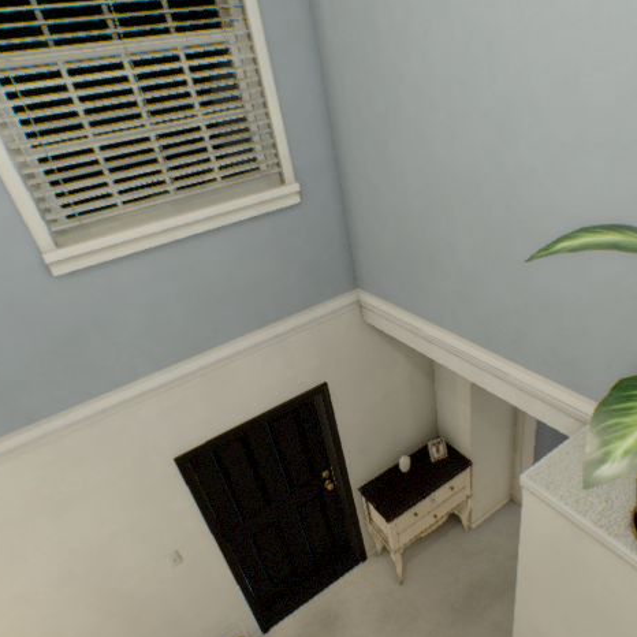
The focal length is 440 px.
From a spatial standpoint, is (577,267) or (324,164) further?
(324,164)

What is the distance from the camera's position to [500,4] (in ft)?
4.76

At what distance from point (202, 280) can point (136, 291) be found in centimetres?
34

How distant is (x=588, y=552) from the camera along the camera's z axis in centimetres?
135

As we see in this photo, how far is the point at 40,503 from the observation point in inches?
96.7

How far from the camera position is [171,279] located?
2.42 meters

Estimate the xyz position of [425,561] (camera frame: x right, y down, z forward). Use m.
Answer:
(1.03, 2.32, 3.95)

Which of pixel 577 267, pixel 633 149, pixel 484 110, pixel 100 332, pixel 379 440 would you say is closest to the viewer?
pixel 633 149

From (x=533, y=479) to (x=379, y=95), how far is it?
182 centimetres

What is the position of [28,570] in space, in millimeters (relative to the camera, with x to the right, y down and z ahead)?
(-1642, 1444, 2537)

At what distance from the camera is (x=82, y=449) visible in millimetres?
2473

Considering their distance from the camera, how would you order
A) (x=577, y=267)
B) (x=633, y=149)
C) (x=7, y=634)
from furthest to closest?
1. (x=7, y=634)
2. (x=577, y=267)
3. (x=633, y=149)

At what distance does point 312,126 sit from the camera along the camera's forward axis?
2534mm

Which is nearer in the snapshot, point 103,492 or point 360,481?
point 103,492

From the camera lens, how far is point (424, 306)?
95.5 inches

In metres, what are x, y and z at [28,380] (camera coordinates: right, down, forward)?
(-1.41, 0.31, 2.25)

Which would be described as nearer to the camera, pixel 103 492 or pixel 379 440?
pixel 103 492

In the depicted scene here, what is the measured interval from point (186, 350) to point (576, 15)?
2.26 metres

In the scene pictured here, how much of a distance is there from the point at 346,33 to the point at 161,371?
6.52 ft

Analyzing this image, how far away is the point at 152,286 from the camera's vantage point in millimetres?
2389

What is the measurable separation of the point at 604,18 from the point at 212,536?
342 cm

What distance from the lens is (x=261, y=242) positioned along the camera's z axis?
102 inches

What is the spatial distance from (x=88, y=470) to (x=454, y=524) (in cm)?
340
